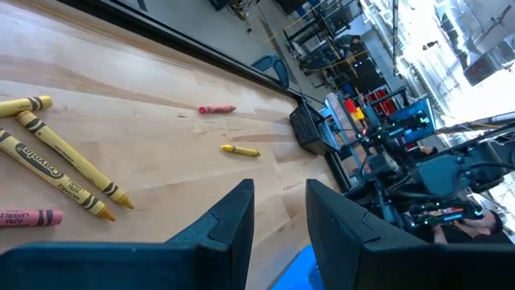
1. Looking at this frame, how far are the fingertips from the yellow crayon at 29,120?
17.0 cm
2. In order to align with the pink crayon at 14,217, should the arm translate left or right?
left
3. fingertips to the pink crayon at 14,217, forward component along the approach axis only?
1.9 cm
